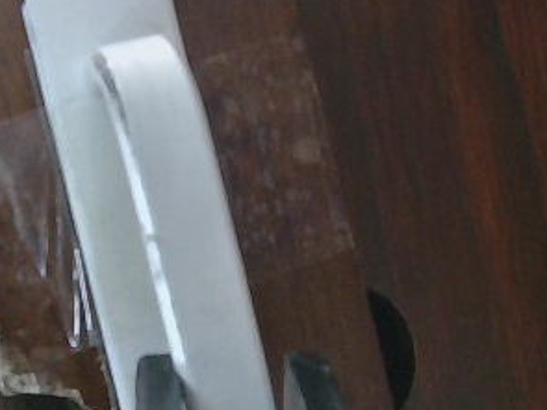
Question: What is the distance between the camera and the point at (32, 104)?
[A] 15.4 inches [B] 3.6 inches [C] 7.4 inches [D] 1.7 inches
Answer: C

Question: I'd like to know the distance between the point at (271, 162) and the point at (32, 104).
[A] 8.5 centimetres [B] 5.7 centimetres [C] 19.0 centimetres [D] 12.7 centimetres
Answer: B

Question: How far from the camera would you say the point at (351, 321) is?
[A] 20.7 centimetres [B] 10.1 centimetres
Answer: A

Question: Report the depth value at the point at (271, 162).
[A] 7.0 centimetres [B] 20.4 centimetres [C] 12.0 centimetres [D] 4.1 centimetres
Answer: B

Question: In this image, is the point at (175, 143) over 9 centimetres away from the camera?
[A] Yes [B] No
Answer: A

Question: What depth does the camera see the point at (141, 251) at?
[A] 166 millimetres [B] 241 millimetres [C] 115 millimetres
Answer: A

